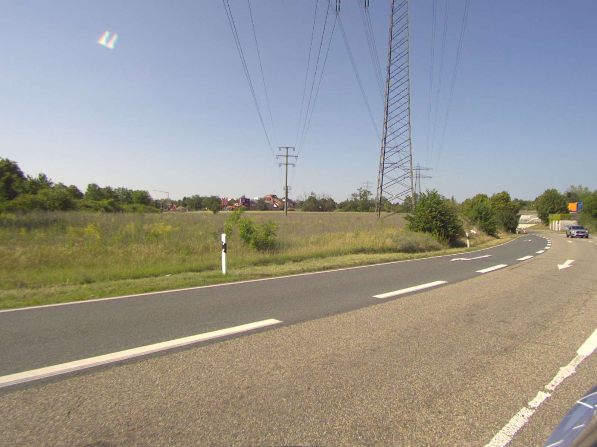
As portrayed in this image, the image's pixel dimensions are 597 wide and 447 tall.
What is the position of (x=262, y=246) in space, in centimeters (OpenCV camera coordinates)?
(-150, 94, 1563)

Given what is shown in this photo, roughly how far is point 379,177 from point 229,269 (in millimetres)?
54490

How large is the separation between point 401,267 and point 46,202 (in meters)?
51.9

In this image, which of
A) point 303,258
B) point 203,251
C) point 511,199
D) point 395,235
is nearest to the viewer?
point 303,258

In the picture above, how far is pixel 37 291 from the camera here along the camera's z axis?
7.66 meters

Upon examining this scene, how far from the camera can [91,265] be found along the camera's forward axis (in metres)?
11.1

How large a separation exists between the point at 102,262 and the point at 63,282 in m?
2.86

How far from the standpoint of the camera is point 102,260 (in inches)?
457

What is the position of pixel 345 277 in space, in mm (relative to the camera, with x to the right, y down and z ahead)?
(1290, 1418, 10202)

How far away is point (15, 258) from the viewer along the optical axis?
10.6m

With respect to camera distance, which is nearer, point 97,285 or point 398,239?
point 97,285

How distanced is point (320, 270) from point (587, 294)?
6.39 meters

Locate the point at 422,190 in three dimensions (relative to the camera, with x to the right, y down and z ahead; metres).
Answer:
(9.85, -2.53, 29.65)

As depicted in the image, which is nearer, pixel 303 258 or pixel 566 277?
pixel 566 277

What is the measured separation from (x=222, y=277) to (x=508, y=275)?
8.21 m

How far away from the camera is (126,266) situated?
11.2 meters

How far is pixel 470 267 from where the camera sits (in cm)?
1255

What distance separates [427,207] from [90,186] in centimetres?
7470

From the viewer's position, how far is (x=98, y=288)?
8.06 meters

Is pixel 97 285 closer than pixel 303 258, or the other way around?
pixel 97 285

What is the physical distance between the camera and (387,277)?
33.5 feet

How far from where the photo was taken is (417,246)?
22.0m

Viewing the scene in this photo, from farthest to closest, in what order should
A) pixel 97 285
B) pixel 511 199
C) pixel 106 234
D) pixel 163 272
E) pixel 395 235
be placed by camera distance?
pixel 511 199 > pixel 395 235 > pixel 106 234 > pixel 163 272 > pixel 97 285
